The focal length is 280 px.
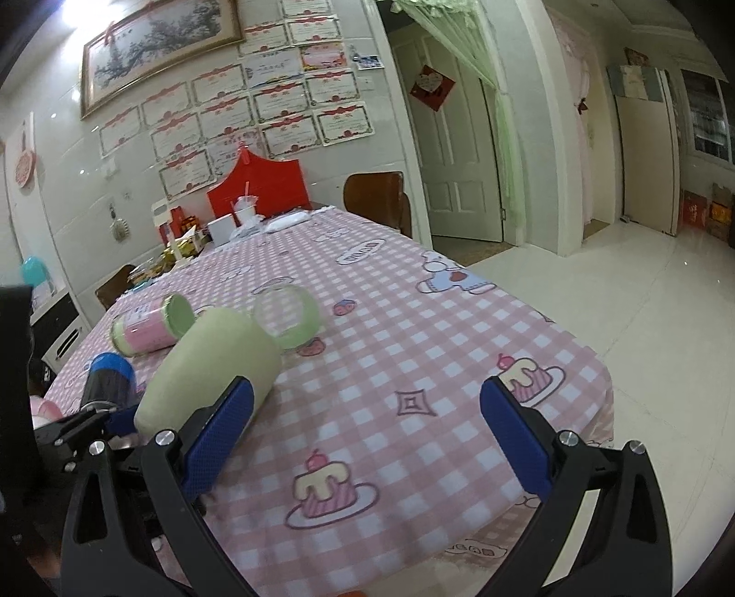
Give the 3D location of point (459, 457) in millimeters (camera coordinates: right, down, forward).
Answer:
(53, 88, 136)

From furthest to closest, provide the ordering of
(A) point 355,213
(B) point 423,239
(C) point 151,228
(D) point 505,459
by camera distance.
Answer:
1. (B) point 423,239
2. (C) point 151,228
3. (A) point 355,213
4. (D) point 505,459

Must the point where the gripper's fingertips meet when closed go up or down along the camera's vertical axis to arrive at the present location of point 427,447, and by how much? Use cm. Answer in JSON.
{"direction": "down", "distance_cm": 4.9}

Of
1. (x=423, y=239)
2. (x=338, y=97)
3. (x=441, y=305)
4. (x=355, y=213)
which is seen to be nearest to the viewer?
(x=441, y=305)

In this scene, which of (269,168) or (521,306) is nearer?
(521,306)

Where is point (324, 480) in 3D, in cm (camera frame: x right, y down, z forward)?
(-2.4, 10.5, 14.2)

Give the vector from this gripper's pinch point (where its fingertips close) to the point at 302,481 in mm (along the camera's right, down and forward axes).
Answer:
(-39, 72, 13)

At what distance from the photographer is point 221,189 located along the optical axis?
999 mm

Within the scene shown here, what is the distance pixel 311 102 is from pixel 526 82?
147.7cm

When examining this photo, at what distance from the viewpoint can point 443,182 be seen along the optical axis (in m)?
2.228

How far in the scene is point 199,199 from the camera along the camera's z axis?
114.3 centimetres

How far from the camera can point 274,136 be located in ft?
3.804

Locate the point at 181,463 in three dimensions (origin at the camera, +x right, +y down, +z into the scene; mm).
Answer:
(-53, 47, 59)

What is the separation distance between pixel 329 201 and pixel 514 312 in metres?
1.309

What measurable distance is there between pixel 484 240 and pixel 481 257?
33.0 cm

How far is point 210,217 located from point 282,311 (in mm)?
1162

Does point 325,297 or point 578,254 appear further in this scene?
point 578,254

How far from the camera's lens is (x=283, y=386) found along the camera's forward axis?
22.2 cm

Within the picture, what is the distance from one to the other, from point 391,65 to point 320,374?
1676 millimetres

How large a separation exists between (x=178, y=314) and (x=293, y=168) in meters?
0.957

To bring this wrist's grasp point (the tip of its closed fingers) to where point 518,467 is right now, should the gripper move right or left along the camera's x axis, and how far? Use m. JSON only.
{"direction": "right", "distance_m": 0.050}

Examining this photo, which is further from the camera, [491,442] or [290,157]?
[290,157]

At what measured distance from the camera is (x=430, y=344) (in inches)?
8.96

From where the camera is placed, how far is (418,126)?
2.067 meters

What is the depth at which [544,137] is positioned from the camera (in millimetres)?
1423

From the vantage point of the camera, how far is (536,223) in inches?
73.31

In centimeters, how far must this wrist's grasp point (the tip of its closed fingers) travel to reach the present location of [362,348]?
11.5
